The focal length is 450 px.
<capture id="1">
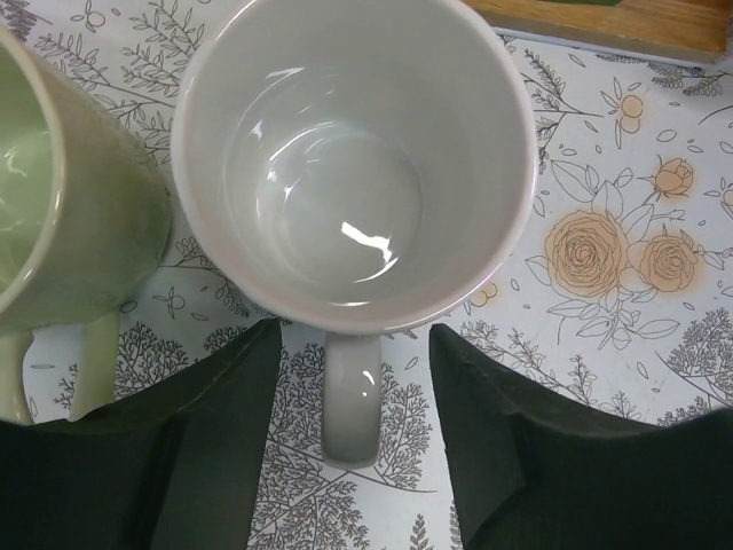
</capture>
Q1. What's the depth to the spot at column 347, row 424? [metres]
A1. Approx. 0.116m

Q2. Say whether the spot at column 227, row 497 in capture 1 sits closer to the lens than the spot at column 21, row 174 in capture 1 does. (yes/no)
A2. Yes

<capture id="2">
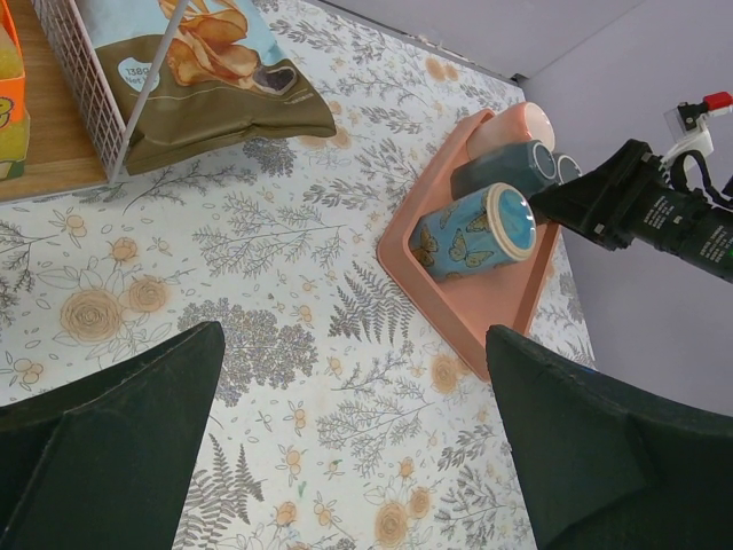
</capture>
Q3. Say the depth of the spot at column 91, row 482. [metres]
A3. Approx. 0.077m

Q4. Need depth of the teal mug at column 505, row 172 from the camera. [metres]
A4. Approx. 0.536m

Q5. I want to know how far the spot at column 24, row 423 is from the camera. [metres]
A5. Approx. 0.066m

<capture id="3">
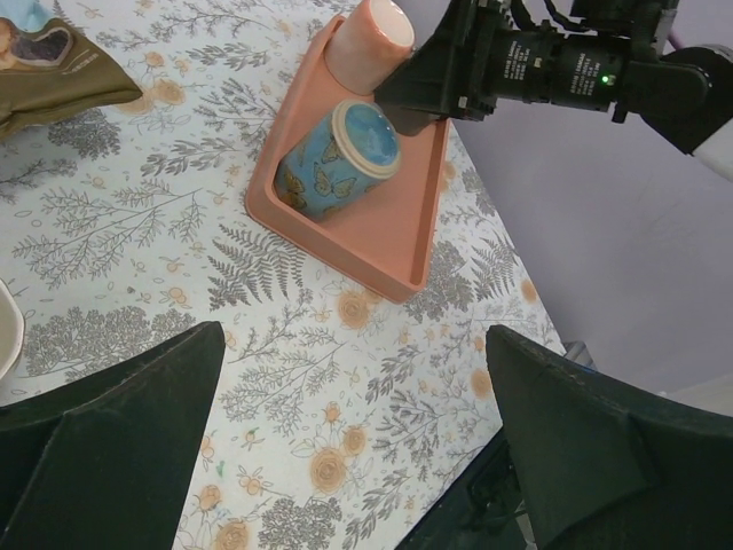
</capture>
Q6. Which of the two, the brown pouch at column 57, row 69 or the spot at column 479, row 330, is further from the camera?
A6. The spot at column 479, row 330

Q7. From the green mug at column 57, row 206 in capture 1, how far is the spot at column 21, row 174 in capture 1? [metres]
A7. Approx. 0.111m

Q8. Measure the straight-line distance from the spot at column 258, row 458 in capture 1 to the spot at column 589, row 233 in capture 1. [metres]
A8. Approx. 0.169m

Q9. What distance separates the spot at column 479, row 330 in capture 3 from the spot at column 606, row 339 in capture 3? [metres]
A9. Approx. 0.280m

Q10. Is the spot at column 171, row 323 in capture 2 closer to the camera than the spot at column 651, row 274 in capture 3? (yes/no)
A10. Yes

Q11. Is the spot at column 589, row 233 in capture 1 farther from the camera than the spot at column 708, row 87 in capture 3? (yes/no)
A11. No

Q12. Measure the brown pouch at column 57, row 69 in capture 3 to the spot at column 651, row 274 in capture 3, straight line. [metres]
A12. Approx. 0.766m

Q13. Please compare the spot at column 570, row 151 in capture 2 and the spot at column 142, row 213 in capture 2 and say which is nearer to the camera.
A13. The spot at column 142, row 213 in capture 2

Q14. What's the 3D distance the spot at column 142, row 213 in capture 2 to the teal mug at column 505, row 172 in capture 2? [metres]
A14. Approx. 0.399m

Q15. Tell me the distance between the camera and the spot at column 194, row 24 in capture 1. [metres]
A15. Approx. 0.189m

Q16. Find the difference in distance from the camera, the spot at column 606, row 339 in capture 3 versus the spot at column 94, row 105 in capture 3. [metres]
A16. Approx. 0.428m

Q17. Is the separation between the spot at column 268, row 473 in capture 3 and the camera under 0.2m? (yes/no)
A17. No

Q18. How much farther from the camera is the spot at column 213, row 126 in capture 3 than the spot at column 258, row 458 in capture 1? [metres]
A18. 0.355m

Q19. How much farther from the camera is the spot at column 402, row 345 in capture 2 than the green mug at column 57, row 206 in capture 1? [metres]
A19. 0.397m

